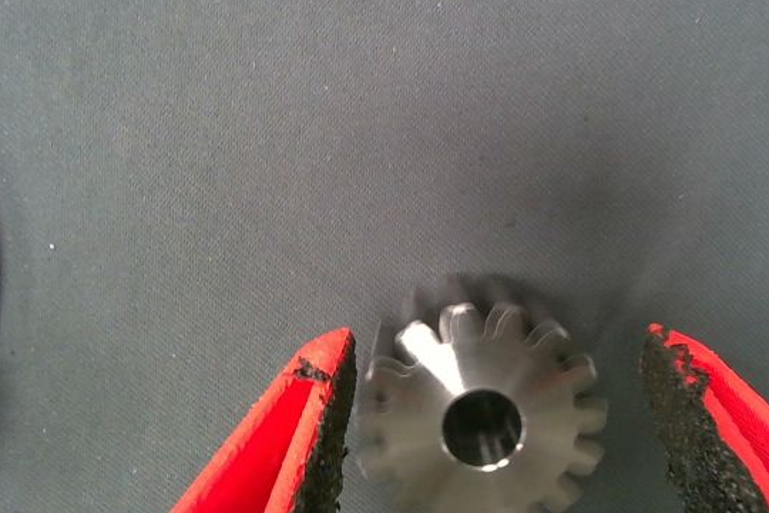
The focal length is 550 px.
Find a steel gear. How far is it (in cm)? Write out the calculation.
Position in the image: (477, 418)
Edge pixels: (394, 338), (573, 501)
Span in pixels = sqrt((573 - 394)^2 + (501 - 338)^2) = 242 px
Actual span: about 5.2 cm
Depth = focal length * actual span / span in pixels = 550 * 5.2 / 242 = 11.8 cm
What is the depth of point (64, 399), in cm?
14.1
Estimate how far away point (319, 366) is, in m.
0.080
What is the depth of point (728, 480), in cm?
6.8
